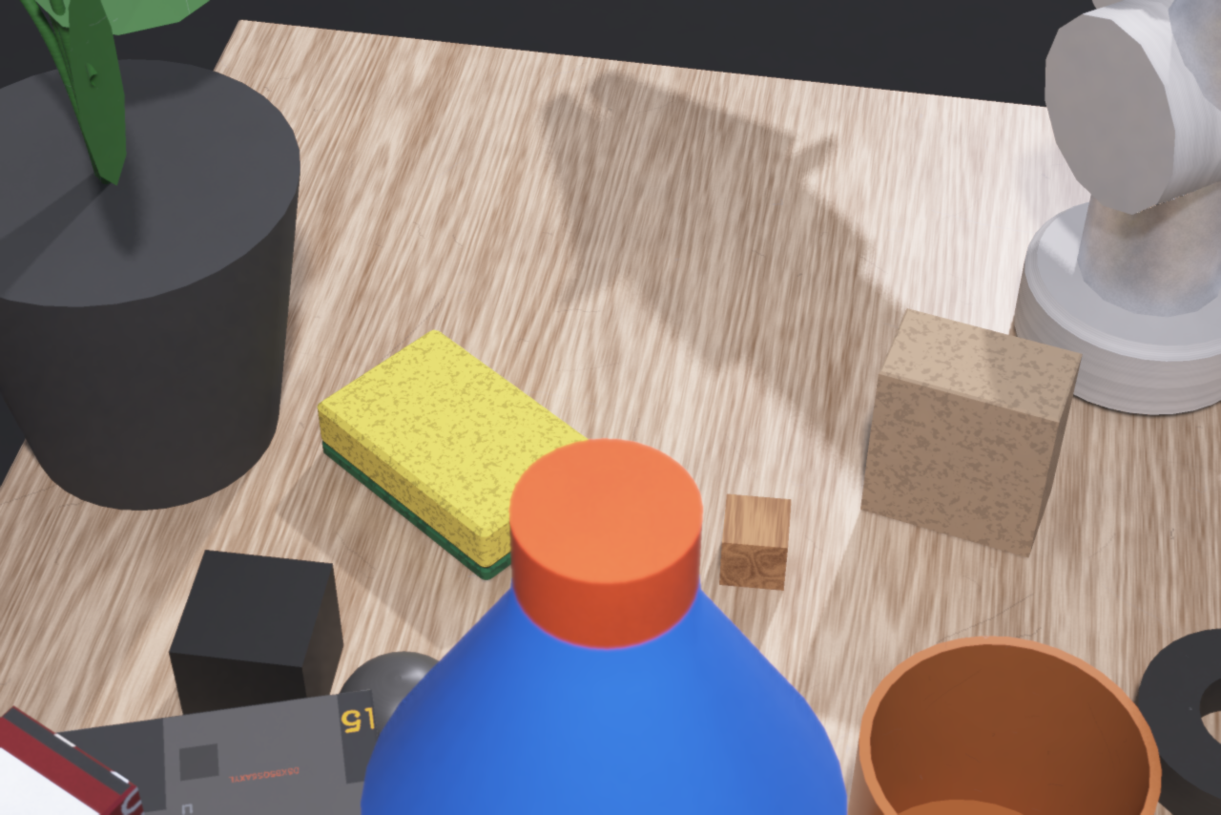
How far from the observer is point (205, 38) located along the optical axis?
253.0cm

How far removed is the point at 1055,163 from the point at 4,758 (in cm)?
55.7

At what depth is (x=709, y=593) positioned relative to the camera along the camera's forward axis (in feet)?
2.36

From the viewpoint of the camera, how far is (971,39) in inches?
99.89

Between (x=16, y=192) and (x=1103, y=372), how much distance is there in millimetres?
383

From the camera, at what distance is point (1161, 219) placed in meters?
0.73

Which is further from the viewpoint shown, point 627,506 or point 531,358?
point 531,358

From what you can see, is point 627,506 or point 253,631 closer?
point 627,506

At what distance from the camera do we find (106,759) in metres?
0.57

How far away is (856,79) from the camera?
248.0 cm

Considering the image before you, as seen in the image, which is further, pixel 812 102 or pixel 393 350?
pixel 812 102

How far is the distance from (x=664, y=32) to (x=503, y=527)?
6.238 feet

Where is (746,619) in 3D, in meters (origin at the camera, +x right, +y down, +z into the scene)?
(0.046, 0.071, 0.710)

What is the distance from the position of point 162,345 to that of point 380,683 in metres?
0.13

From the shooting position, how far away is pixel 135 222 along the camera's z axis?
0.68 meters

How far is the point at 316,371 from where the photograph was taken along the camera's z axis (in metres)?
0.79

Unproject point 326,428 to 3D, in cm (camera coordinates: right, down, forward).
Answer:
(-10.0, 0.7, 74.9)
